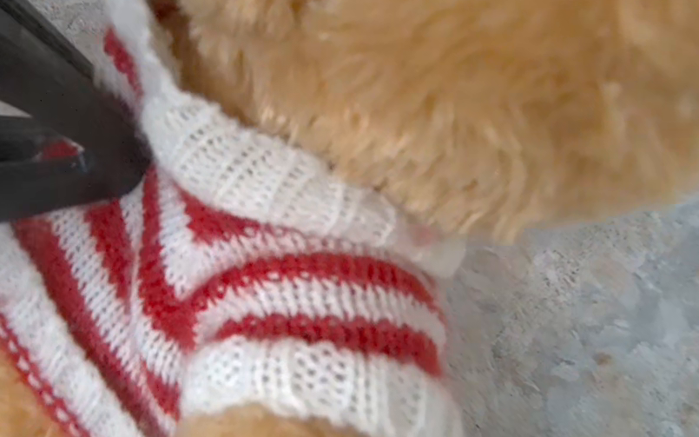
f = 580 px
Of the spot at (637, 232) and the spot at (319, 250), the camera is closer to the spot at (319, 250).
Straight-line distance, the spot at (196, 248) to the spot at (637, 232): 17.8 centimetres.
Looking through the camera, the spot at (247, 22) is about 8.8 centimetres away.
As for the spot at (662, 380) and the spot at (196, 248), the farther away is the spot at (662, 380).
